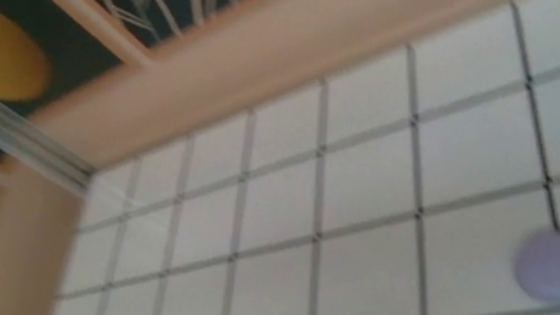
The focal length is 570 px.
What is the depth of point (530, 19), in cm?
49.7
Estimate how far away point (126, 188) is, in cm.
78.1
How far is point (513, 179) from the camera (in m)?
0.44
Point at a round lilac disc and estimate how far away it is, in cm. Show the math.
Location: (553, 265)
Endpoints: (554, 228), (554, 302)
Span in pixels = 302 - 228 = 74 px
Actual span ≈ 5.1 cm
Distance from the camera = focal length × actual span / span in pixels = 570 × 5.1 / 74 = 39.3 cm
